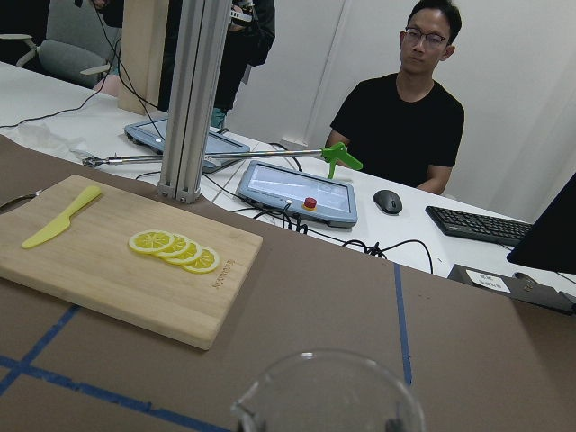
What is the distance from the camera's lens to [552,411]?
52.2 centimetres

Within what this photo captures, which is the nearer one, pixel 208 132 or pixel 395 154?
pixel 208 132

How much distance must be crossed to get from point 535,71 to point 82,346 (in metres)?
2.596

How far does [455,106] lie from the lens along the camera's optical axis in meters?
1.560

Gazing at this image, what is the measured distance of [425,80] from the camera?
5.101ft

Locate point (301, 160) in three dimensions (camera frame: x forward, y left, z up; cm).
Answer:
(131.8, -3.8, 17.1)

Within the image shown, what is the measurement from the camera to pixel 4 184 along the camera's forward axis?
637 mm

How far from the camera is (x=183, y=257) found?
0.557 metres

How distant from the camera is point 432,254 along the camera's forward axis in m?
1.021

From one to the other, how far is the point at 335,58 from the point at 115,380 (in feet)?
7.555

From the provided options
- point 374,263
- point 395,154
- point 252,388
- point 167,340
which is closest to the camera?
point 252,388

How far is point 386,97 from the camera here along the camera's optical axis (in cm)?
161.6

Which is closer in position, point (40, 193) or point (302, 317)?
point (302, 317)

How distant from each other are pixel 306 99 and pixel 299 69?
0.581 feet

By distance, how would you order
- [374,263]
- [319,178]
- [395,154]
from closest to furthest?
[374,263]
[319,178]
[395,154]

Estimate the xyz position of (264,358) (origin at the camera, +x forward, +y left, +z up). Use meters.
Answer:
(0.477, 0.029, -0.165)

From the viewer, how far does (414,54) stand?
147.5 centimetres

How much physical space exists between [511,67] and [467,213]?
1486 millimetres

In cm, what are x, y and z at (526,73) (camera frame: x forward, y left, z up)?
(229.5, -131.5, 78.2)

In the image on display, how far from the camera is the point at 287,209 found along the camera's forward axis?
2.983 feet

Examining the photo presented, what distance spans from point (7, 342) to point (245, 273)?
27.8 cm

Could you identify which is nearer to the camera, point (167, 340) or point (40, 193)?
point (167, 340)

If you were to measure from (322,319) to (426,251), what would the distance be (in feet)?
1.807
